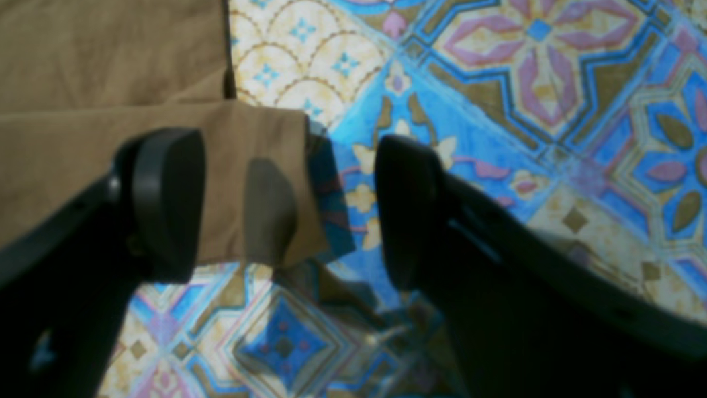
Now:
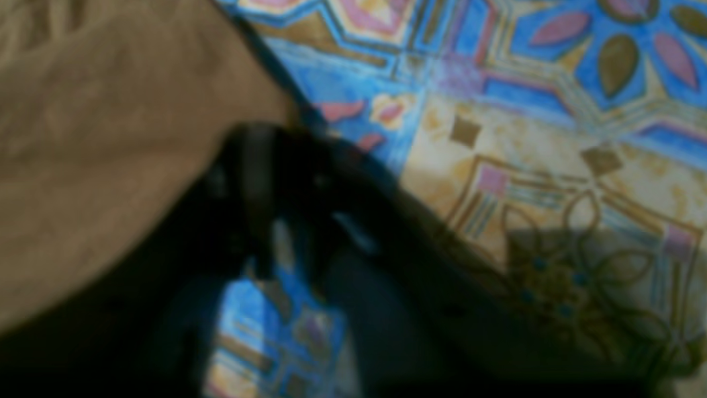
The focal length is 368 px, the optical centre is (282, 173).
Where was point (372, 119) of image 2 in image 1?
[511, 186]
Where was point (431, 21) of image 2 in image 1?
[585, 127]
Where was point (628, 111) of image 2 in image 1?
[679, 245]
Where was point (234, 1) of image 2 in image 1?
[430, 42]
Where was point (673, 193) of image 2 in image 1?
[683, 305]
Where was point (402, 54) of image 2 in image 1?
[552, 145]
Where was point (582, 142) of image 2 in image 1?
[646, 255]
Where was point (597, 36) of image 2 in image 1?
[684, 187]
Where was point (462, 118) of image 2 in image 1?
[577, 210]
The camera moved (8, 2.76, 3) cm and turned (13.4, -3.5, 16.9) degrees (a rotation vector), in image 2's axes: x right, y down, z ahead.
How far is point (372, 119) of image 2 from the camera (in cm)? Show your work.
Same point in image 1: (511, 186)
Lens distortion: small
With the camera's turn undone = (511, 186) rotated by (-13.4, 3.5, -16.9) degrees = (553, 200)
Shift in x = 553 − 372 = 181 px
Pixels from centre = 553 − 282 = 271 px
Depth = (focal length × move right − pixels from centre × move ahead) / shift = (368 × 8 − 271 × 3) / 181 = (2944 − 813) / 181 = 2131 / 181 = 11.8 cm
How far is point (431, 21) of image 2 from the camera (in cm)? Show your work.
Same point in image 1: (585, 127)
Lens distortion: small
With the camera's turn undone = (585, 127) rotated by (-13.4, 3.5, -16.9) degrees = (599, 121)
Shift in x = 599 − 431 = 168 px
Pixels from centre = 599 − 282 = 317 px
Depth = (focal length × move right − pixels from centre × move ahead) / shift = (368 × 8 − 317 × 3) / 168 = (2944 − 951) / 168 = 1993 / 168 = 11.9 cm
